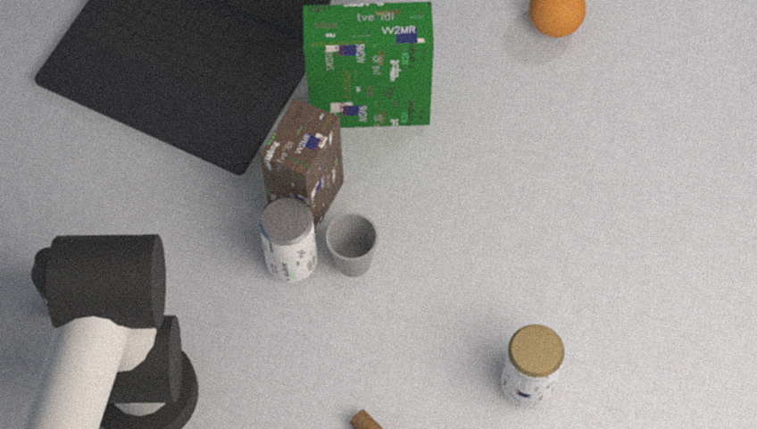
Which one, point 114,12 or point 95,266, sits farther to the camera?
point 114,12

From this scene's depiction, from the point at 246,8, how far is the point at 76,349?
0.66 metres

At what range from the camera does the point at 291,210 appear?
67.10 inches

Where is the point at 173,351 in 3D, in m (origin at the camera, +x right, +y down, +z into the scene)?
(-0.235, 0.157, 1.604)

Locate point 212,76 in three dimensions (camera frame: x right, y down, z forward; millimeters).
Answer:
(-228, -189, 1916)

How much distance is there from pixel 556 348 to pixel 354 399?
268 mm

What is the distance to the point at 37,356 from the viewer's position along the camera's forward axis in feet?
5.76

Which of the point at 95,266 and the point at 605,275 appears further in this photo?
the point at 605,275

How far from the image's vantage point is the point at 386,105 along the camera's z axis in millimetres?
1843

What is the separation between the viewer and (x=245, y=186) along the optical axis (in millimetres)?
1856

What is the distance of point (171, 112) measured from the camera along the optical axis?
1.89 meters

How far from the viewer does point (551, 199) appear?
6.049 ft

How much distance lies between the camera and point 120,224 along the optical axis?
6.015 ft

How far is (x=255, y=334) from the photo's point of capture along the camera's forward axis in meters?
1.76

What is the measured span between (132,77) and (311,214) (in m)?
0.38

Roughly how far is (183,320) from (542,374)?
46.8cm

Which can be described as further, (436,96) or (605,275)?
(436,96)
